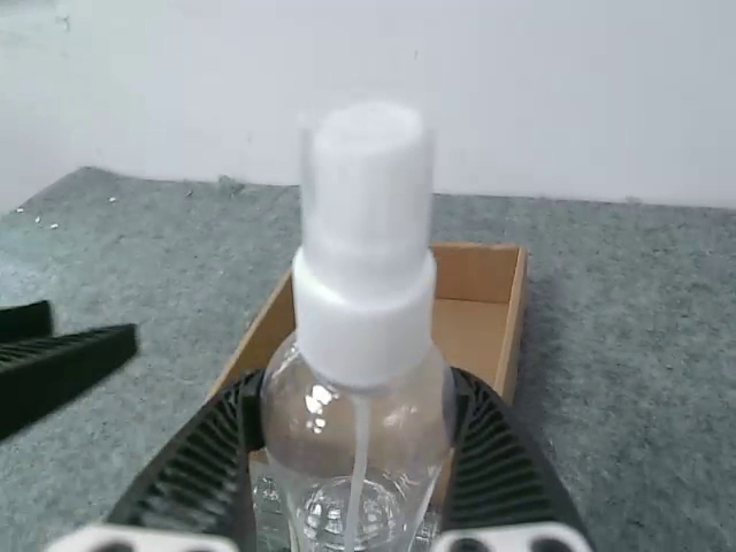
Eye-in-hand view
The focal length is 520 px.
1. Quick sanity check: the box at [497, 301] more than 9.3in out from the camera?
Yes
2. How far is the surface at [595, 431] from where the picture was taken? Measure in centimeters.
28.1cm
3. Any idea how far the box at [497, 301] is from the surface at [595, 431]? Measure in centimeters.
11.0cm
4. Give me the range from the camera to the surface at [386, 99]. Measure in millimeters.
454mm
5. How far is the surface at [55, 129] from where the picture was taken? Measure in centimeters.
64.3cm
